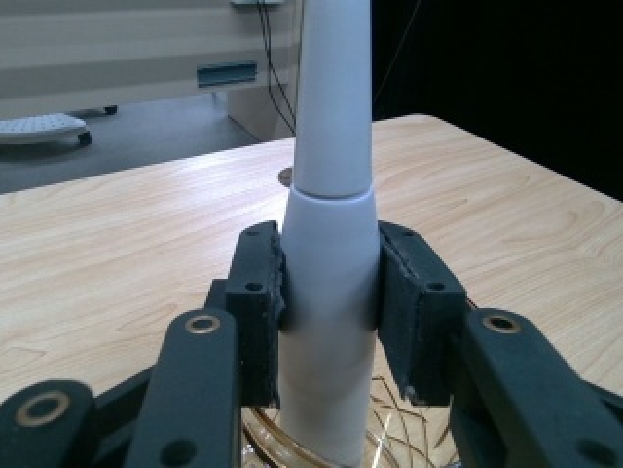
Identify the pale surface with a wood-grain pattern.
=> It is a table top.
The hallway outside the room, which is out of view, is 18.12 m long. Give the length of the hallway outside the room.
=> 18.12 m
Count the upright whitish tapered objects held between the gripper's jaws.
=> There is one whitish tapered object held between the jaws.
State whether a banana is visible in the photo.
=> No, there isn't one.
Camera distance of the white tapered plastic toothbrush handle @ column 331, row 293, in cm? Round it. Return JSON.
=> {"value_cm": 9}
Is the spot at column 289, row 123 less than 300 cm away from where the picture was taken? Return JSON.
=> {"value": true}
